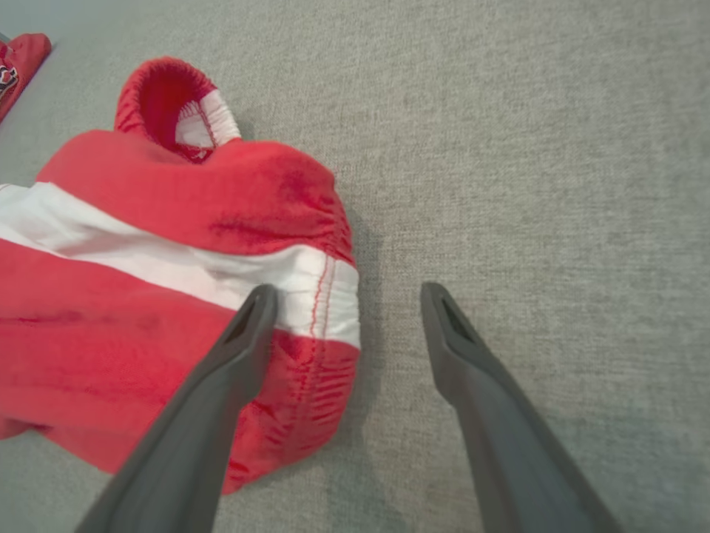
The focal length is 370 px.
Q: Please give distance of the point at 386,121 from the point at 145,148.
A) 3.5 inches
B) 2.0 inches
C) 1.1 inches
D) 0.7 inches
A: A
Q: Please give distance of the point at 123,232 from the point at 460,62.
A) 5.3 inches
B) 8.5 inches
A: A
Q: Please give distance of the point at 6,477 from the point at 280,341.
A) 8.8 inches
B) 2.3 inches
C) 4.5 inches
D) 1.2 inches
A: A
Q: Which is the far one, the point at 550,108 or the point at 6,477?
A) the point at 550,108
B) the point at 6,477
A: B
